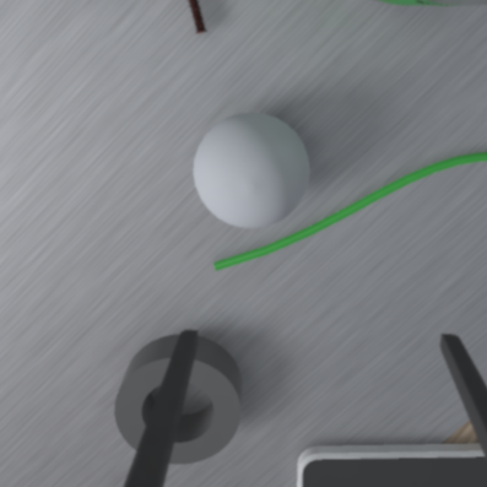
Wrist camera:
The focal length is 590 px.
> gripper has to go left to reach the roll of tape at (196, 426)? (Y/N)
Y.
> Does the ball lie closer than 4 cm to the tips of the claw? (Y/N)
N.
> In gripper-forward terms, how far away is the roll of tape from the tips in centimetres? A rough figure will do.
The roll of tape is 10 cm ahead.
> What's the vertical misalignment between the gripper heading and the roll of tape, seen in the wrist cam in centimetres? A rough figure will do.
The roll of tape is 11 cm down.
